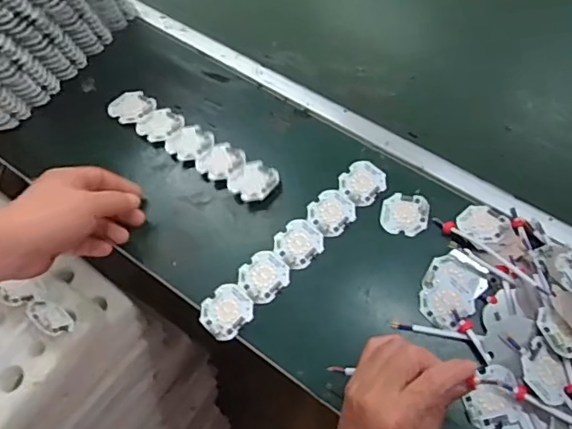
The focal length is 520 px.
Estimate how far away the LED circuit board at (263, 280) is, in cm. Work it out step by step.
Opposite edges: (246, 292), (282, 260)
Physical span ≈ 4.8 cm
Span in pixels = √((282 - 246)² + (292 - 260)²) = 48 px
Depth = focal length · physical span / span in pixels = 520 · 4.8 / 48 = 52.0 cm
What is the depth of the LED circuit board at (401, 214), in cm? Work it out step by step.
Opposite edges: (379, 215), (429, 215)
Physical span ≈ 5.2 cm
Span in pixels = 429 - 379 = 50 px
Depth = focal length · physical span / span in pixels = 520 · 5.2 / 50 = 54.1 cm
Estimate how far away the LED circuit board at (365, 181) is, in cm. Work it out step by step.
Opposite edges: (379, 168), (350, 199)
Physical span ≈ 4.5 cm
Span in pixels = √((379 - 350)² + (199 - 168)²) = 42 px
Depth = focal length · physical span / span in pixels = 520 · 4.5 / 42 = 55.7 cm
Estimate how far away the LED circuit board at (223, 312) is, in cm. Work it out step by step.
Opposite edges: (206, 329), (245, 290)
Physical span ≈ 5.3 cm
Span in pixels = √((245 - 206)² + (329 - 290)²) = 55 px
Depth = focal length · physical span / span in pixels = 520 · 5.3 / 55 = 50.1 cm
